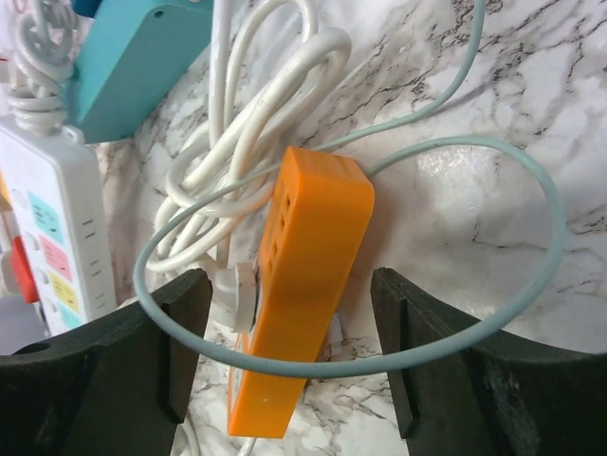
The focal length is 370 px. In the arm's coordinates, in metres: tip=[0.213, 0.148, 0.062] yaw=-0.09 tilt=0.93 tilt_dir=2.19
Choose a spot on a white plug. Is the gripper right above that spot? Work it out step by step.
White plug: pixel (238, 295)
Going straight down, the gripper lands at: (290, 279)
Gap right in the picture ~ -0.028 m
Gap up in the picture ~ -0.014 m
Picture right, in the arm's axes = (cos(yaw), sin(yaw)) = (cos(-0.09), sin(-0.09)) = (0.996, -0.090)
Picture up, in the arm's axes = (-sin(yaw), cos(yaw)) = (0.090, 0.996)
Move = gap right * picture right + gap up * picture up = -0.028 * (0.996, -0.090) + (-0.014) * (0.090, 0.996) = (-0.029, -0.011) m
New position = tip + move = (0.213, 0.148) + (-0.029, -0.011) = (0.184, 0.137) m
Length of the move = sqrt((-0.029)**2 + (-0.011)**2) = 0.031 m
Lined up (within 0.02 m)? 0.031 >= 0.02, so no
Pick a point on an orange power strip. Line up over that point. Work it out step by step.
Orange power strip: pixel (313, 247)
Going straight down, the gripper lands at: (290, 279)
Gap right in the picture ~ 0.012 m
Gap up in the picture ~ 0.014 m
Picture right, in the arm's axes = (cos(yaw), sin(yaw)) = (cos(-0.09), sin(-0.09)) = (0.996, -0.090)
Picture up, in the arm's axes = (-sin(yaw), cos(yaw)) = (0.090, 0.996)
Move = gap right * picture right + gap up * picture up = 0.012 * (0.996, -0.090) + 0.014 * (0.090, 0.996) = (0.013, 0.013) m
New position = tip + move = (0.213, 0.148) + (0.013, 0.013) = (0.226, 0.161) m
Length of the move = sqrt(0.013**2 + 0.013**2) = 0.018 m
Lined up to begin with (within 0.02 m)? 0.018 < 0.02, so yes
